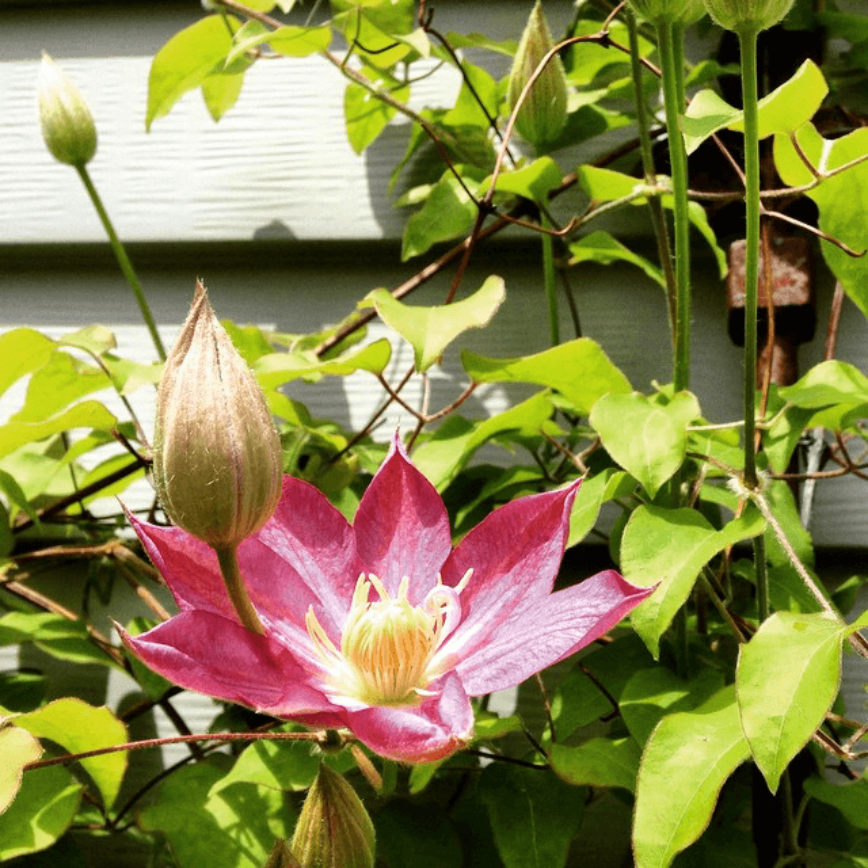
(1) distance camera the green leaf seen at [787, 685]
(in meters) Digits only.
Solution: 0.359
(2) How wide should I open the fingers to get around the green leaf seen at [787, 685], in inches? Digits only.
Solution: 0.9
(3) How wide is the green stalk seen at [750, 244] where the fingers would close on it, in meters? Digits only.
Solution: 0.003
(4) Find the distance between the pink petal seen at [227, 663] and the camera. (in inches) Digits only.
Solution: 12.3
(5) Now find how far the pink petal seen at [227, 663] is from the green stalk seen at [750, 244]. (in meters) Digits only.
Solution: 0.166
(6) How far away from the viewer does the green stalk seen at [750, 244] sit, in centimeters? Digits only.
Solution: 38.2
